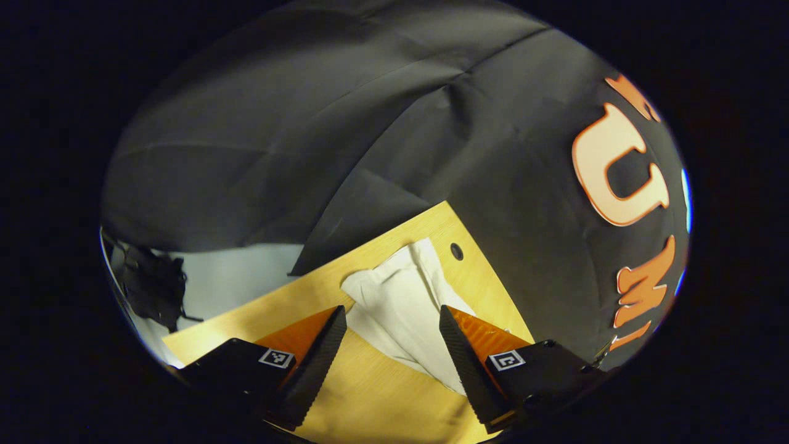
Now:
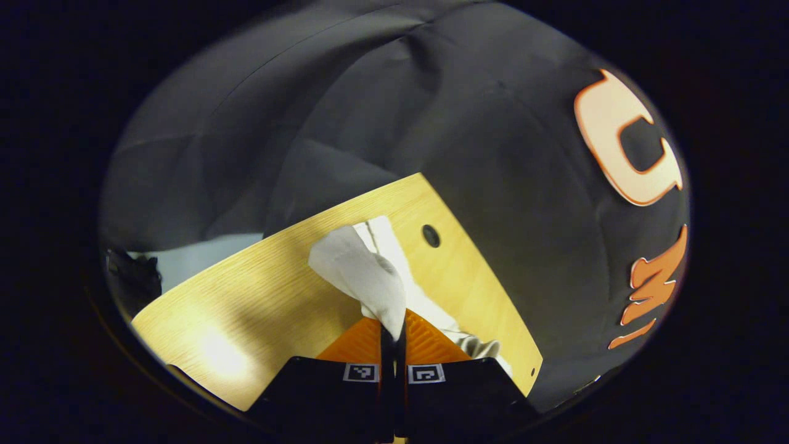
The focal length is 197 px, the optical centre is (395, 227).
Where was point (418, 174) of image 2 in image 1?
[444, 202]
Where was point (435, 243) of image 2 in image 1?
[459, 257]
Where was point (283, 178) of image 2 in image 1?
[332, 198]
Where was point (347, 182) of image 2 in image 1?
[388, 206]
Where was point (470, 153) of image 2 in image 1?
[488, 188]
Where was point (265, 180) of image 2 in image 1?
[316, 198]
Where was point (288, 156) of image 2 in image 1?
[341, 180]
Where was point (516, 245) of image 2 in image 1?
[521, 259]
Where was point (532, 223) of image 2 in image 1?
[533, 241]
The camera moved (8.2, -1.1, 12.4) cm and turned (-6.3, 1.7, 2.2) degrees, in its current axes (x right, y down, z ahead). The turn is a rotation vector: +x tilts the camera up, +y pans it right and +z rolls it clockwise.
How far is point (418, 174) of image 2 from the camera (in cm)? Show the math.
In image 1: (444, 202)
Lens distortion: too large to triangulate
Depth ≈ 49.7 cm
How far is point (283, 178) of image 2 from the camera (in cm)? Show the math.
In image 1: (332, 198)
Lens distortion: too large to triangulate
Depth ≈ 46.7 cm
